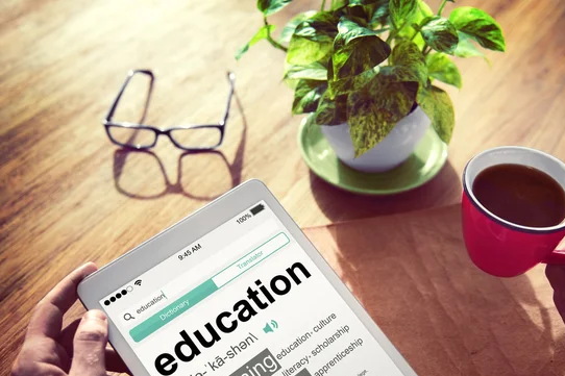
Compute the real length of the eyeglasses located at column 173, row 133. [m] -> 0.119
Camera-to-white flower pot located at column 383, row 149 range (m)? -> 0.681
